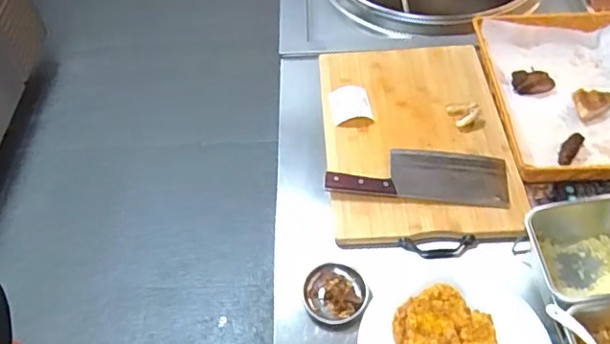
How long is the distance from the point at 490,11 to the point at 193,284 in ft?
3.906

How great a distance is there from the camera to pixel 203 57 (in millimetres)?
2333

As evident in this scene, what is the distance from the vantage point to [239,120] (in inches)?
82.57

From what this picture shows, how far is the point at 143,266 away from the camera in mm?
1760

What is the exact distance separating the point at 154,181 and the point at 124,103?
0.411 meters

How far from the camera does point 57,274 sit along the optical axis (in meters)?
1.719

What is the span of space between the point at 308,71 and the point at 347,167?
0.834ft

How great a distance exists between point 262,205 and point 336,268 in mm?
1075

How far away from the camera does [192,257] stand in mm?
1777

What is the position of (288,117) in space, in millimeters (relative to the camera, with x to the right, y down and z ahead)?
(-30, -100, 999)

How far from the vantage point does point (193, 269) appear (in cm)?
175.3

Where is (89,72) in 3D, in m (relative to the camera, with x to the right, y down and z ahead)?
(-0.876, -0.405, 2.188)

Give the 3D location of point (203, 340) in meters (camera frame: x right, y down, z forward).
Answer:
(-0.305, 0.507, 1.618)

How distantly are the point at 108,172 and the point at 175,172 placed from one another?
24.9 cm

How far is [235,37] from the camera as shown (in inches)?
92.01

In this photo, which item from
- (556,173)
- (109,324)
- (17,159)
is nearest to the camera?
(556,173)

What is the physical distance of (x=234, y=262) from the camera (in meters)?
1.758

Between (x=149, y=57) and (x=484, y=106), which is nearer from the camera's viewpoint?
(x=484, y=106)

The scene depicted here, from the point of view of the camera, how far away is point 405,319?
689 millimetres

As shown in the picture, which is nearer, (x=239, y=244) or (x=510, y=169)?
(x=510, y=169)

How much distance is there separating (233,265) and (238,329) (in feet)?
0.691

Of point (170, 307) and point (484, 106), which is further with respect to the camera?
point (170, 307)

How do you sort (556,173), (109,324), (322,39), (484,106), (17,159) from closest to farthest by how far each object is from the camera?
(556,173) < (484,106) < (322,39) < (109,324) < (17,159)
